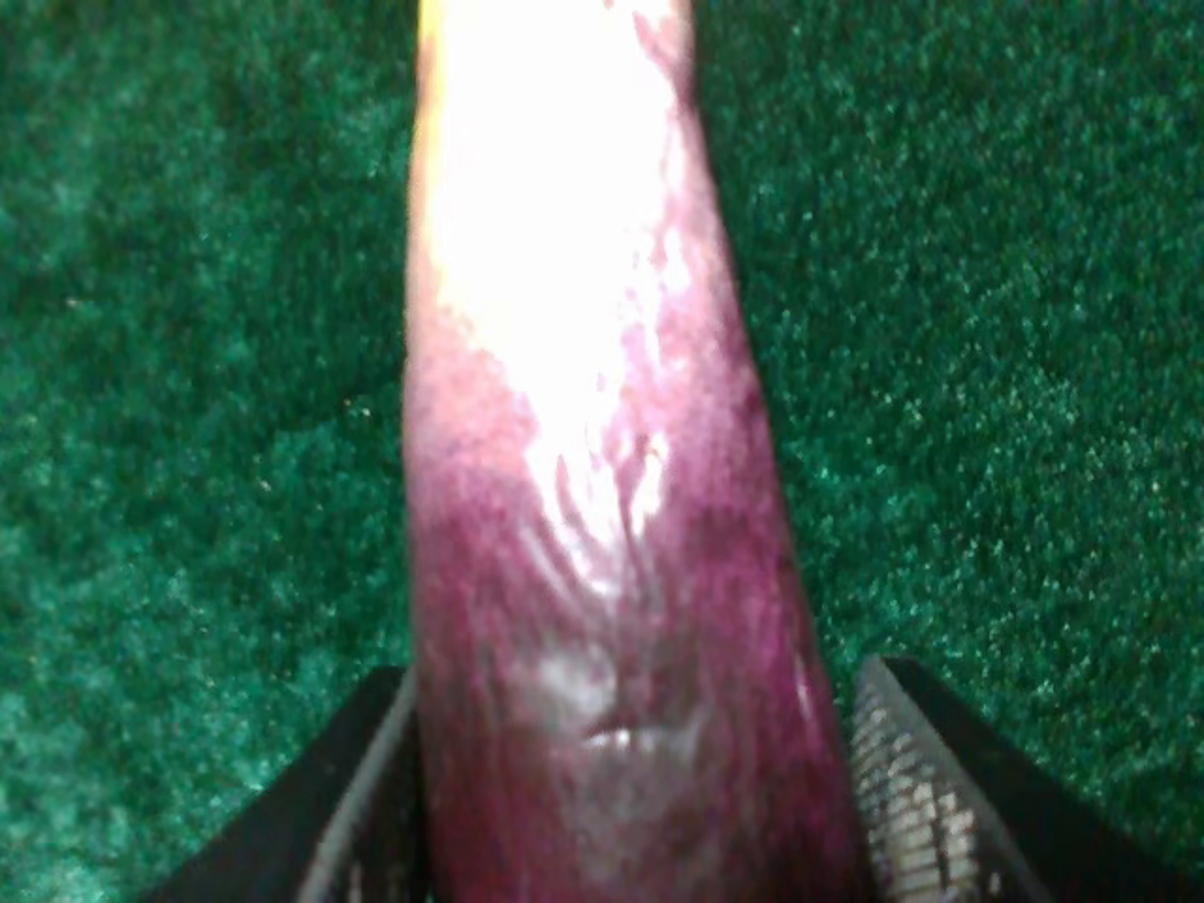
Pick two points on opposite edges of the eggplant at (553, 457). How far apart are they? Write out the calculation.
Physical size ≈ 3.2 cm
Endpoints: (407, 470), (769, 440)
Apparent size = √((769 - 407)² + (470 - 440)²) = 363 px
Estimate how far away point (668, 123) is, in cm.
10.1
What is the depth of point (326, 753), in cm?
8.9
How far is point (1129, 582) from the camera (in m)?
0.128
